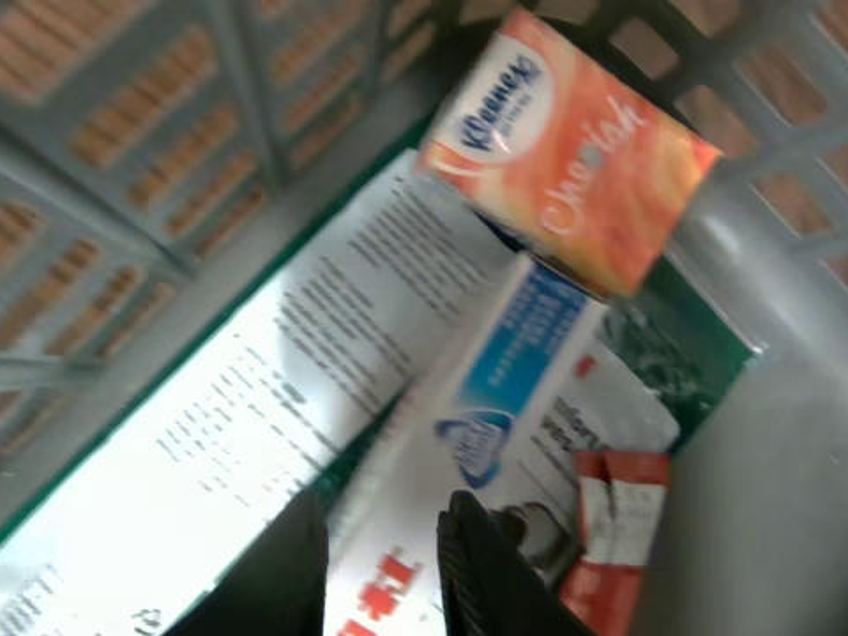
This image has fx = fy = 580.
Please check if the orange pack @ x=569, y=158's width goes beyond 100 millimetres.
No.
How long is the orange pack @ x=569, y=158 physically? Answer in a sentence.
In the real world, the longest dimension of the orange pack @ x=569, y=158 is about 73 millimetres.
